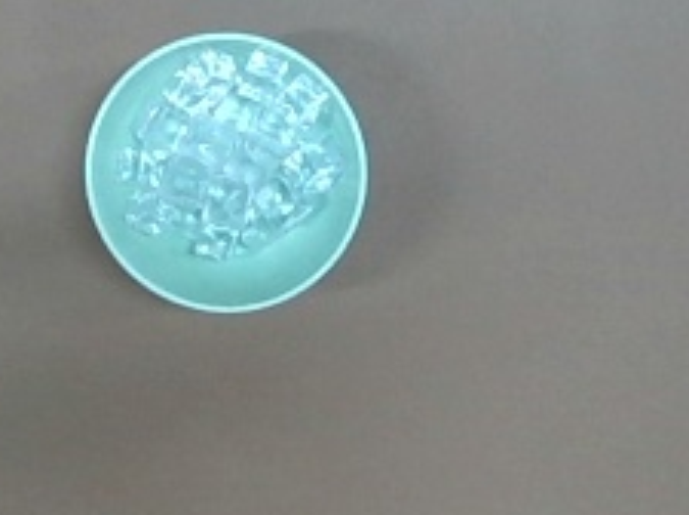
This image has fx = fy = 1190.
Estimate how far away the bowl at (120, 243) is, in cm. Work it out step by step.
Physical span ≈ 13.7 cm
Edge pixels: (84, 174), (368, 174)
Span in pixels = 368 - 84 = 284 px
Depth = focal length * physical span / span in pixels = 1190 * 13.7 / 284 = 57.4 cm
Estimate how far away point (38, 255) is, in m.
0.623
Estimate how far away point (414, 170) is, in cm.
61.2
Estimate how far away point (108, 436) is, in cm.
63.8
